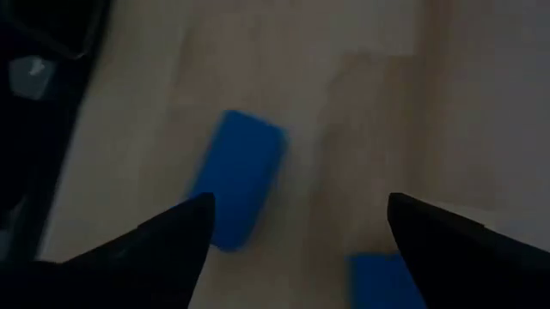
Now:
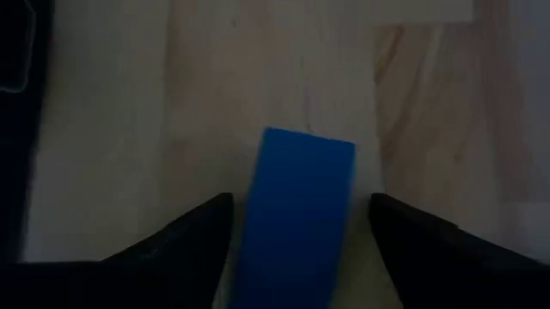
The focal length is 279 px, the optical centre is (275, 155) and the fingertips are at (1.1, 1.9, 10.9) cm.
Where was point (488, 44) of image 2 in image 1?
[419, 75]
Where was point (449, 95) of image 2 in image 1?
[381, 108]
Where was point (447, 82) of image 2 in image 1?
[382, 99]
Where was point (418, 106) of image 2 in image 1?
[356, 112]
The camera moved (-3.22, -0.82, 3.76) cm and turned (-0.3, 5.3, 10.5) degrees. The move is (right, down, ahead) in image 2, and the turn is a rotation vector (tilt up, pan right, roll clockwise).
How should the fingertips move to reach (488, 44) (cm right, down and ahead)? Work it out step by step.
Same point in image 1: (419, 75)
Lens distortion: small
Corrected for the turn = (419, 75) rotated by (0.3, -5.3, -10.5) degrees = (372, 55)
Shift in x = 372 - 488 = -116 px
Pixels from centre = 372 - 275 = 97 px
Depth = (focal length * move right - pixels from centre * move ahead) / shift = (279 * (-3.22) - 97 * 3.76) / (-116) = (-898.38 - 364.72) / (-116) = -1263.1 / (-116) = 10.9 cm
Right of the camera = (x - centre x) * depth / focal length = (488 - 275) * 10.9 / 279 = 8.3 cm
Down from the camera = (y - centre y) * depth / focal length = (44 - 155) * 10.9 / 279 = -4.3 cm
Offset = (right, down, depth) - fingertips = (8.3, -4.3, 10.9) - (1.1, 1.9, 10.9) = (7.2, -6.2, 0.0) cm
Is that point where the fingertips would close? no
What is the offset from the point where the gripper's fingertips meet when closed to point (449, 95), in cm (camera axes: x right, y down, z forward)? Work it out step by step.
Same point in image 1: (381, 108)
Lens distortion: small
Corrected for the turn = (381, 108) rotated by (0.3, -5.3, -10.5) degrees = (343, 92)
Shift in x = 343 - 449 = -106 px
Pixels from centre = 343 - 275 = 68 px
Depth = (focal length * move right - pixels from centre * move ahead) / shift = (279 * (-3.22) - 68 * 3.76) / (-106) = (-898.38 - 255.68) / (-106) = -1154.06 / (-106) = 10.9 cm
Right of the camera = (x - centre x) * depth / focal length = (449 - 275) * 10.9 / 279 = 6.8 cm
Down from the camera = (y - centre y) * depth / focal length = (95 - 155) * 10.9 / 279 = -2.3 cm
Offset = (right, down, depth) - fingertips = (6.8, -2.3, 10.9) - (1.1, 1.9, 10.9) = (5.7, -4.2, 0.0) cm
Is that point where the fingertips would close? no
